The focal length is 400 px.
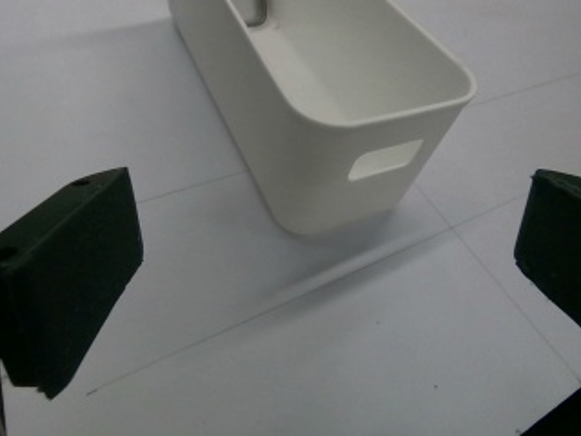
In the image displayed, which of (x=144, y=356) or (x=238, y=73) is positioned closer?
(x=144, y=356)

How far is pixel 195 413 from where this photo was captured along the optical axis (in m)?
0.18

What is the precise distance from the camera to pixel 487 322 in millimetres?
217

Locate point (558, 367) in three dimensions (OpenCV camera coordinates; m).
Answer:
(0.144, 0.081, 0.206)

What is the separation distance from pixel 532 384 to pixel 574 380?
2.5cm

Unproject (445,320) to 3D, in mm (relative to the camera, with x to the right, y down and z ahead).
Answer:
(86, 57, 215)

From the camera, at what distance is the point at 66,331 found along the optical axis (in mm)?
68

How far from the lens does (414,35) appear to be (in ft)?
0.69

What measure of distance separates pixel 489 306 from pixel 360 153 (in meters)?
0.12

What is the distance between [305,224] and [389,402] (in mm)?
99

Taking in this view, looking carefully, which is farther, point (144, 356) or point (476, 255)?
point (476, 255)

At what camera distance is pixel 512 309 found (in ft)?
0.73

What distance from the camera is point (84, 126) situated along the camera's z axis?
268 millimetres

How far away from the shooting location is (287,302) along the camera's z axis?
0.693ft

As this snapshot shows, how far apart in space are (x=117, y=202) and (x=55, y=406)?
13.8 centimetres

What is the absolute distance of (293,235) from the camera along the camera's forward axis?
23.6 cm

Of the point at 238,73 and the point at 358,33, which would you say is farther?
the point at 358,33
